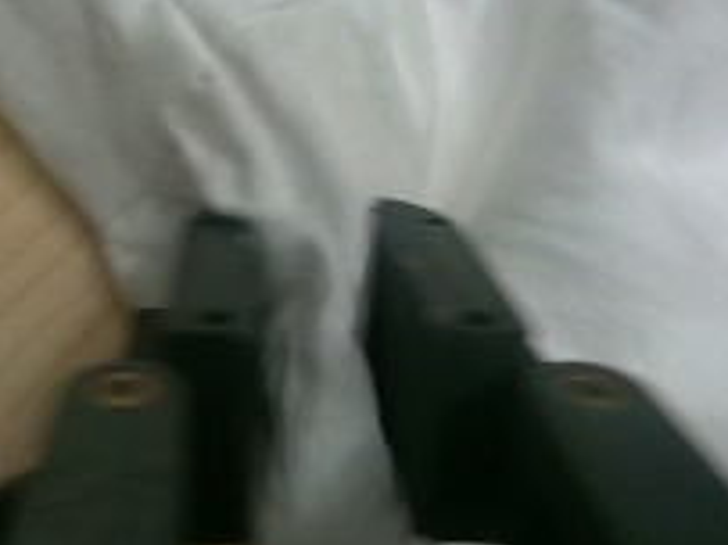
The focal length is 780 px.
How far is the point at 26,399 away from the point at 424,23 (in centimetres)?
9.2

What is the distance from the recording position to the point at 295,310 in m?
0.096

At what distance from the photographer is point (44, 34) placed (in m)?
0.107

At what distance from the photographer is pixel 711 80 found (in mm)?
155

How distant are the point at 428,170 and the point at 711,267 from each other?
0.049 m

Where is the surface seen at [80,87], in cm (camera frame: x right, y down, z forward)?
(-4.0, -2.6, 10.6)

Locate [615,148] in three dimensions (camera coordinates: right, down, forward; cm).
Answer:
(4.1, -2.1, 13.7)

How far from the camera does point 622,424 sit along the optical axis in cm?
7.1

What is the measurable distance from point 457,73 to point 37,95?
0.075 m

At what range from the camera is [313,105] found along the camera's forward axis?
0.359ft

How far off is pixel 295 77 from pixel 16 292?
0.167 ft

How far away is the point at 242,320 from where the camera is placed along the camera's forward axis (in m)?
0.078

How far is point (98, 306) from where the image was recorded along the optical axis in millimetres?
104

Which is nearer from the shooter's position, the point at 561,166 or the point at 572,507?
the point at 572,507

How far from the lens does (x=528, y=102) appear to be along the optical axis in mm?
143

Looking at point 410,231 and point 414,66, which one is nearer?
point 410,231
